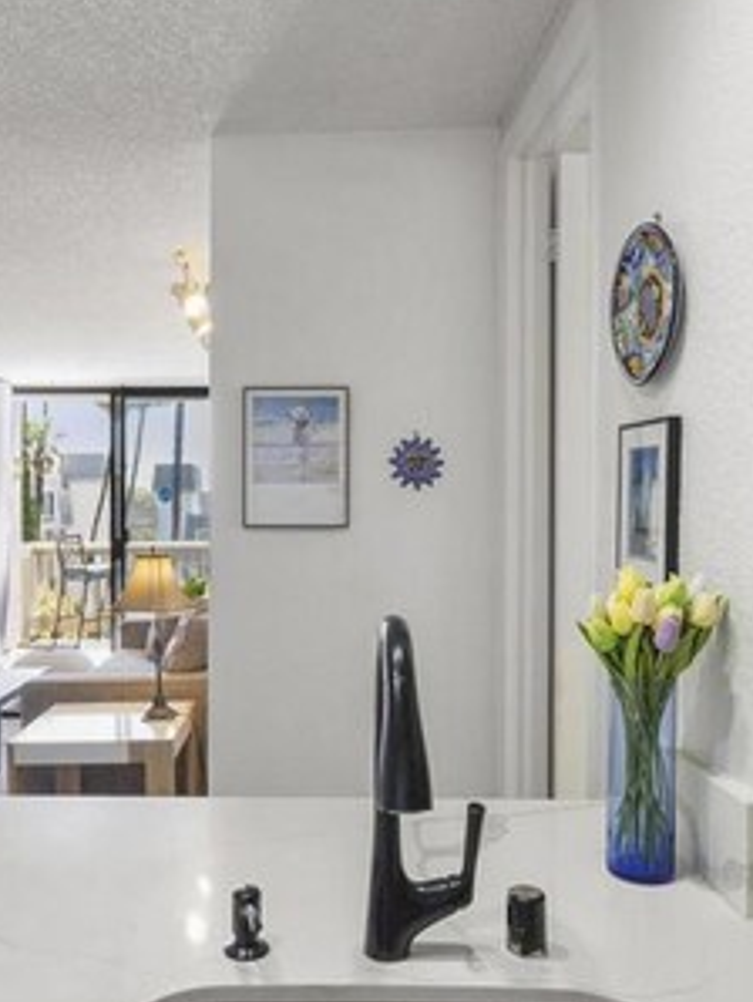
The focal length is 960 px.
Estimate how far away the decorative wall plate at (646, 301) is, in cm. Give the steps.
Opposite edges: (647, 219), (647, 386)
Actual size ≈ 22.7 cm
Apparent size = 386 - 219 = 167 px
Distance = focal length · actual size / apparent size = 960 · 22.7 / 167 = 130.5 cm
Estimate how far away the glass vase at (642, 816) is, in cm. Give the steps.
Opposite edges: (671, 694), (668, 883)
Actual size ≈ 21.2 cm
Apparent size = √((671 - 668)² + (883 - 694)²) = 189 px
Distance = focal length · actual size / apparent size = 960 · 21.2 / 189 = 107.7 cm
